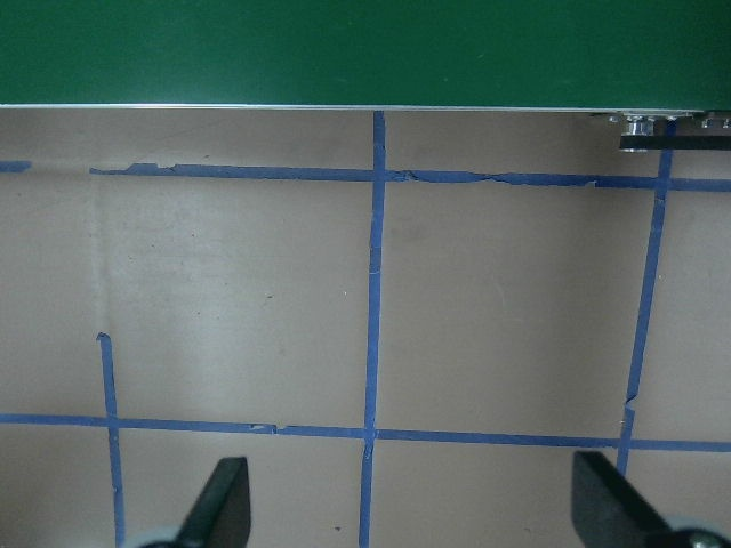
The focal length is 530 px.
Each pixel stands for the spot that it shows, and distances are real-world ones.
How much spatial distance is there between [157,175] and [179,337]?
5.79 inches

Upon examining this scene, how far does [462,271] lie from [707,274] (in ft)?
0.698

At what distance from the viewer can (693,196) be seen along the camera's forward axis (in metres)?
0.446

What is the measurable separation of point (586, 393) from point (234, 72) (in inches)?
15.86

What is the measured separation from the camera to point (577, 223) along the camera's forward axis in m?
0.455

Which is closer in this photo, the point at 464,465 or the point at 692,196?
the point at 692,196

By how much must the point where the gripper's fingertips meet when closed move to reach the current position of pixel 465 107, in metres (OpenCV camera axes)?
(0.056, -0.173, 0.209)

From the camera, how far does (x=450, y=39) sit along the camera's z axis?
1.188 ft

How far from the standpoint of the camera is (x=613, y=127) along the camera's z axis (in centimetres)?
43.6

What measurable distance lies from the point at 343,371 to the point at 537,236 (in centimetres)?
21.1

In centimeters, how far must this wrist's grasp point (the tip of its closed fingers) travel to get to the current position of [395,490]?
38.6

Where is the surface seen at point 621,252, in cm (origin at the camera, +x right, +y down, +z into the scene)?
(21.9, -1.8, 45.9)

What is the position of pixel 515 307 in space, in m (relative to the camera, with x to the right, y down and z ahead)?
(0.131, 0.030, 0.472)

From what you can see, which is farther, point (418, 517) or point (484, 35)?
point (418, 517)

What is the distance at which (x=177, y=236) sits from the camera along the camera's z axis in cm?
46.9

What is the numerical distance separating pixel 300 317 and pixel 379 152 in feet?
0.533

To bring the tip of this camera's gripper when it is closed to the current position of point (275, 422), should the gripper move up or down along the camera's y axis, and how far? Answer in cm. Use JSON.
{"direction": "down", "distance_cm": 8.4}

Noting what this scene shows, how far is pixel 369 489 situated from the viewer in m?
0.515

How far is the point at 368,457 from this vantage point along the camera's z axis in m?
0.508

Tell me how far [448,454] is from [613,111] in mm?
330

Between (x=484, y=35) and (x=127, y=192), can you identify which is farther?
(x=127, y=192)

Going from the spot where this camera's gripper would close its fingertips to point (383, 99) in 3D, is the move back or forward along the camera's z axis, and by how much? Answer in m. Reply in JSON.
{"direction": "forward", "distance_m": 0.209}

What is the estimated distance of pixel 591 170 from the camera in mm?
445

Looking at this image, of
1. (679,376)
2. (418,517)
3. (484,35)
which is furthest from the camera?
(418,517)

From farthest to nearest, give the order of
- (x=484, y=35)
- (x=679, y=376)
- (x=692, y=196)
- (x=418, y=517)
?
(x=418, y=517) > (x=679, y=376) > (x=692, y=196) > (x=484, y=35)

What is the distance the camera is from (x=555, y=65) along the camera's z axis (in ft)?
1.188

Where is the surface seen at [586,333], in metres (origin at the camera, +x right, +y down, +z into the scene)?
(0.196, 0.054, 0.475)
